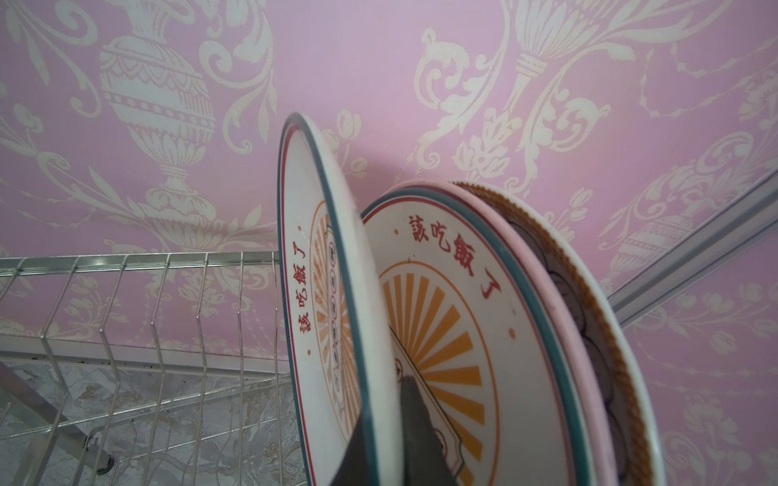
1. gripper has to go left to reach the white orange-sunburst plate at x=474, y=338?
no
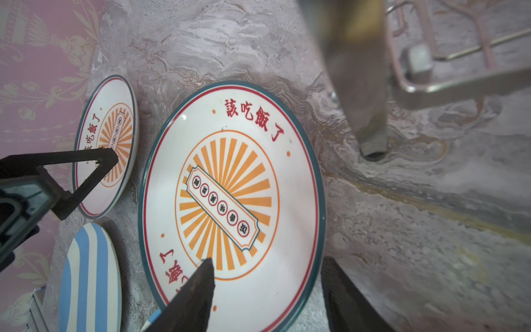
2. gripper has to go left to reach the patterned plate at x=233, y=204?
yes
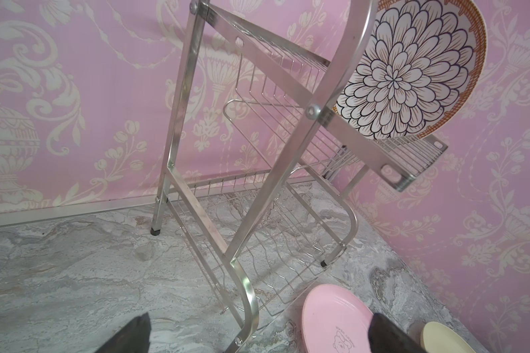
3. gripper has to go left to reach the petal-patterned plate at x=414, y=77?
no
